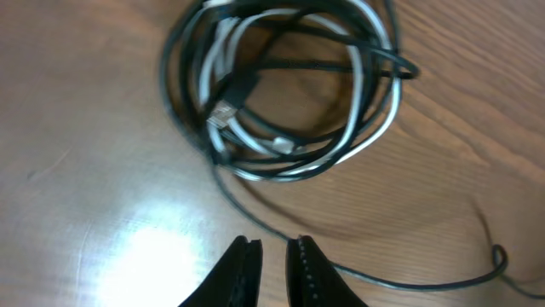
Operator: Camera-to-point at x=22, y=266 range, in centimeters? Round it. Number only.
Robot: 17
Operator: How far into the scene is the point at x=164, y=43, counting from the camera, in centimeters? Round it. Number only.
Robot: 17
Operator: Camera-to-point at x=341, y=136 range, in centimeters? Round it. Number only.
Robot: 18
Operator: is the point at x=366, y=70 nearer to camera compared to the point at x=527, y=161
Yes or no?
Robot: Yes
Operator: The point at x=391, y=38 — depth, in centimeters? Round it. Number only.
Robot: 21
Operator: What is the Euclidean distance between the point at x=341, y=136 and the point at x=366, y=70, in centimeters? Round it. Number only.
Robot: 5
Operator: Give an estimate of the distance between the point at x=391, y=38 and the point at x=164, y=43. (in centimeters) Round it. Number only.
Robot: 16
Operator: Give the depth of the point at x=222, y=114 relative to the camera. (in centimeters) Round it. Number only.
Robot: 16
